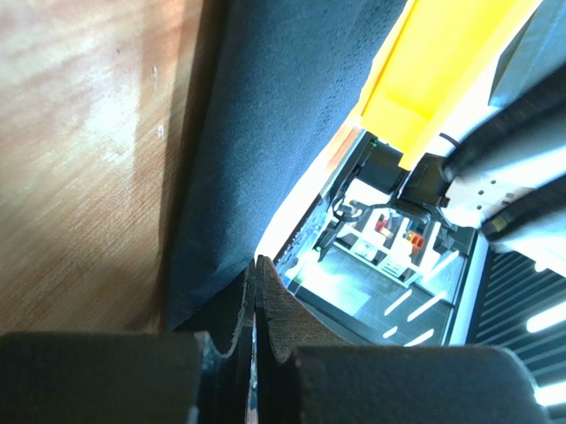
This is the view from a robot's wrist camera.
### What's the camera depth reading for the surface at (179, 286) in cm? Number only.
10

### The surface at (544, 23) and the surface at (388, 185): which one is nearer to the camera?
surface at (544, 23)

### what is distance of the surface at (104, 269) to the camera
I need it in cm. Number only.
7

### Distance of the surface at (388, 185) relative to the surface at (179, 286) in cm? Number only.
47

